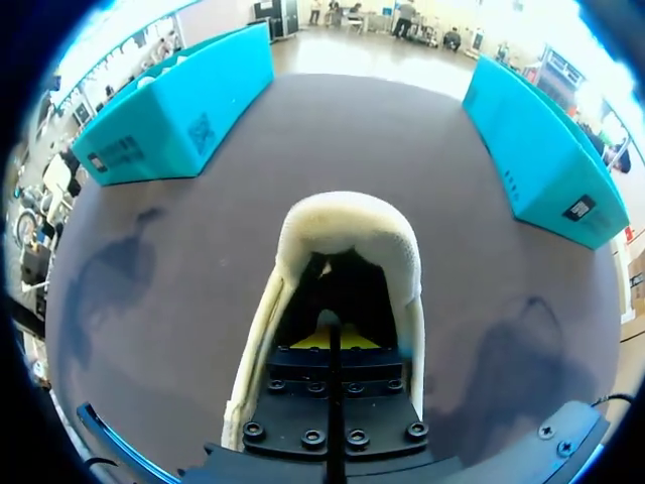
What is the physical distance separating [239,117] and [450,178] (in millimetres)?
323

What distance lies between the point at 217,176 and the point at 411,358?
0.846 feet

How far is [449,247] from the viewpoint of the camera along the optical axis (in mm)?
185

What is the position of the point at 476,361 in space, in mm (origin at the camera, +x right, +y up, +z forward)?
(126, -102, 141)

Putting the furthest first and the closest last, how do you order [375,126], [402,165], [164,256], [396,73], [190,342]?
[396,73] > [375,126] > [402,165] > [164,256] > [190,342]

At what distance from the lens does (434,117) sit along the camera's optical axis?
280 mm

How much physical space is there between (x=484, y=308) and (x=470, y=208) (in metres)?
0.11

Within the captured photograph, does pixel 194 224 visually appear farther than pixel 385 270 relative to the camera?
Yes

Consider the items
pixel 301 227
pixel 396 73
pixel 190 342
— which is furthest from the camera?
pixel 396 73

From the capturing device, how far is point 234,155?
9.03 inches

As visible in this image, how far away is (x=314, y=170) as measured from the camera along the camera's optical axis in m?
0.22

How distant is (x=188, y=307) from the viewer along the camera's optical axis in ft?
0.51

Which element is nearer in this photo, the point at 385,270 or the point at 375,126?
the point at 385,270

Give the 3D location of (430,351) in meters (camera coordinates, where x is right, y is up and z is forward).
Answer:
(0.077, -0.085, 0.147)

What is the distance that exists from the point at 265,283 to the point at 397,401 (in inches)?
5.47

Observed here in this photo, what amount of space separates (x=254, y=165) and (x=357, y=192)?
12.3 centimetres

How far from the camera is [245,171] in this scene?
0.22m

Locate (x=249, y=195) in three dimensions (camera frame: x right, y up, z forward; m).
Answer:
(-0.091, 0.055, 0.203)

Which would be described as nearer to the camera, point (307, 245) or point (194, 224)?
point (307, 245)

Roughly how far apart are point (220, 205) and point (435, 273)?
22.4cm

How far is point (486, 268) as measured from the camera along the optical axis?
17.7 cm

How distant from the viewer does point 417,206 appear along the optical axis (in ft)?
0.66

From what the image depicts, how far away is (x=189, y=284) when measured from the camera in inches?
6.43
